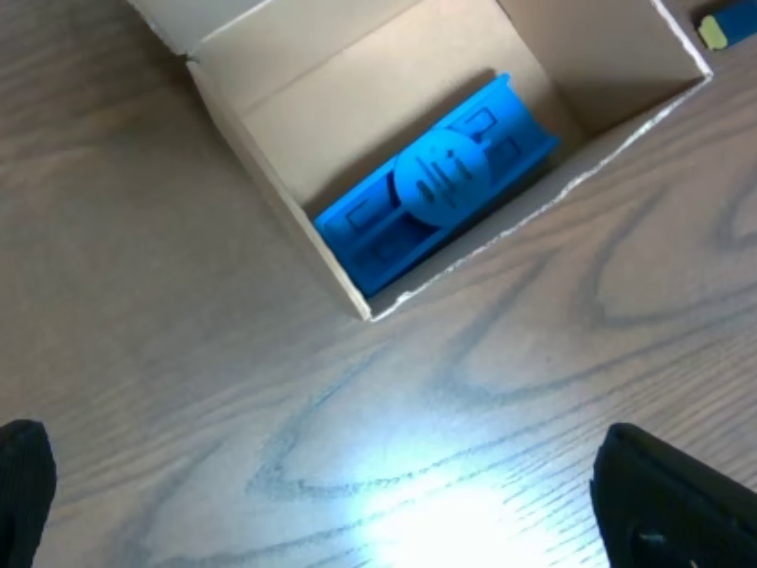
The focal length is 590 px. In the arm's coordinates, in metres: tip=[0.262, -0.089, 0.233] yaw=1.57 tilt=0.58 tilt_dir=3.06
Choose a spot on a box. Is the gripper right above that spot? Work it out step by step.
Box: at (344, 20)
Where the gripper would land: (292, 358)
Error right in the image ≈ 0.025 m
Error up in the image ≈ 0.186 m
Image right, in the arm's axes = (cos(yaw), sin(yaw)) = (cos(1.57), sin(1.57)) = (0.001, 1.000)
Image up, in the arm's axes = (-sin(yaw), cos(yaw)) = (-1.000, 0.001)
Move = error right × image right + error up × image up = 0.025 × (0.001, 1.000) + 0.186 × (-1.000, 0.001) = (-0.186, 0.025) m
New position = tip + move = (0.262, -0.089) + (-0.186, 0.025) = (0.076, -0.064) m
Distance to move = √((-0.186)² + 0.025²) = 0.188 m
Lined up (within 0.02 m)? 0.188 ≥ 0.02, so no
